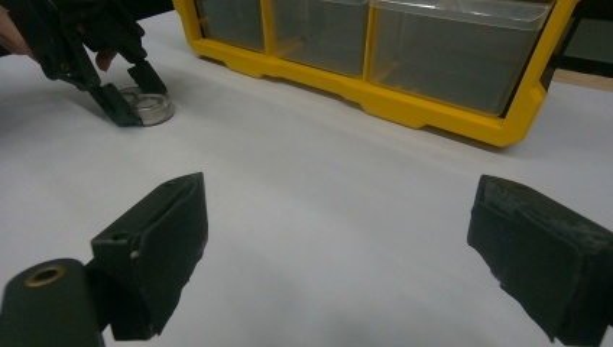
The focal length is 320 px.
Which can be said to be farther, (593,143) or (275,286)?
(593,143)

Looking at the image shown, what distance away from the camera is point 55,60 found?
24.1cm

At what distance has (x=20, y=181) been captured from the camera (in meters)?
0.243

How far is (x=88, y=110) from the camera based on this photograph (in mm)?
322

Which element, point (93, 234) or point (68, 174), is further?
point (68, 174)

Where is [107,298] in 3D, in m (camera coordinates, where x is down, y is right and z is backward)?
(0.026, -0.040, -0.063)

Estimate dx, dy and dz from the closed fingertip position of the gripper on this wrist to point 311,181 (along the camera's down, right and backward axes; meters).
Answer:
(0.000, -0.005, -0.119)

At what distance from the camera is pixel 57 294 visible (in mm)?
54

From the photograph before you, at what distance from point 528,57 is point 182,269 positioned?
0.238 m

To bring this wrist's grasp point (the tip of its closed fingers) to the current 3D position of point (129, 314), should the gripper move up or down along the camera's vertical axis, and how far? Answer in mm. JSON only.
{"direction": "down", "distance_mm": 23}

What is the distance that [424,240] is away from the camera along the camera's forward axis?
0.189m

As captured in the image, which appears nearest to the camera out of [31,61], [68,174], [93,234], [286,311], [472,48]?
[286,311]

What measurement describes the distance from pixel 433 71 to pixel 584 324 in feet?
0.734

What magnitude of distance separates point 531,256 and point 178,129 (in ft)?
0.928

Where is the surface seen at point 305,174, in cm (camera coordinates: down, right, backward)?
(0.1, 0.0, -23.7)

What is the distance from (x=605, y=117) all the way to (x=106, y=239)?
38.0cm

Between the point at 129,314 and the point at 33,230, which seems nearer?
the point at 129,314

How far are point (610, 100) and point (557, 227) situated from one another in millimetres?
346

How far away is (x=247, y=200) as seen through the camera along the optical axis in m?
0.219

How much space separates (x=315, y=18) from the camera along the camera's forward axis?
0.290m

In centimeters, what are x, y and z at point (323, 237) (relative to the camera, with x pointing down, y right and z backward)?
(4.0, 1.1, -19.3)

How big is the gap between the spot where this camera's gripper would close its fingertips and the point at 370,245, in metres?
0.089

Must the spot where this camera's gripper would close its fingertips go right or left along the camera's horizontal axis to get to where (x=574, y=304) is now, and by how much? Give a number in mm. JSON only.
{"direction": "right", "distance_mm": 43}

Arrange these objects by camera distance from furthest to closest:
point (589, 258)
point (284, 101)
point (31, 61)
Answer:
point (31, 61) > point (284, 101) > point (589, 258)

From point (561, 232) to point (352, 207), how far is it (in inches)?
5.90

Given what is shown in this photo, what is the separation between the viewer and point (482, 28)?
0.212 metres

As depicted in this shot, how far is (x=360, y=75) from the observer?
0.961ft
